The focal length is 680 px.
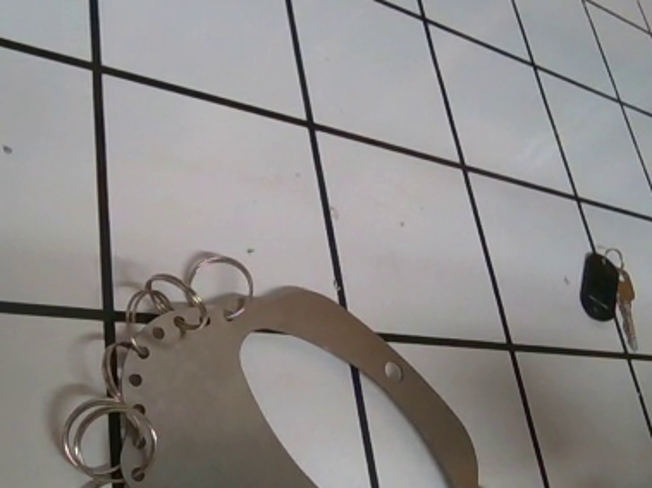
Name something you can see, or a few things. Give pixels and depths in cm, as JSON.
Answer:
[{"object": "keys", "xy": [606, 287], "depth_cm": 40.2}]

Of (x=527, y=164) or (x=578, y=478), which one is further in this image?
(x=527, y=164)

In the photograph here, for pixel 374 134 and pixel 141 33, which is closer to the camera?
pixel 141 33

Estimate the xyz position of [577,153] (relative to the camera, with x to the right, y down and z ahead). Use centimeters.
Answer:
(15.8, -5.6, 45.8)

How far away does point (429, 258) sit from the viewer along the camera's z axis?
325 millimetres

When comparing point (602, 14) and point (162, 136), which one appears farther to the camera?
point (602, 14)

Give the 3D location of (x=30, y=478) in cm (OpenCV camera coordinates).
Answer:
(-8.3, 6.5, 17.8)

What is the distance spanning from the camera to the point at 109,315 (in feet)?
0.703

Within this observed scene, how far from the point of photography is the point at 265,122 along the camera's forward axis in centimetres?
29.8

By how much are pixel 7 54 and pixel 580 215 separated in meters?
0.329

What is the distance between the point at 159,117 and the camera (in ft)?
0.865

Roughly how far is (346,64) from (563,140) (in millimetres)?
175

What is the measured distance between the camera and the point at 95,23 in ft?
0.871

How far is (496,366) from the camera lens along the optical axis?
320 millimetres

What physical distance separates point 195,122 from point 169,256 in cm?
6.4

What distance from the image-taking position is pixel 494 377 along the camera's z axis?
1.037 feet

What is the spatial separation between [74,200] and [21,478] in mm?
94

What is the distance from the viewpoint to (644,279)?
1.445 feet
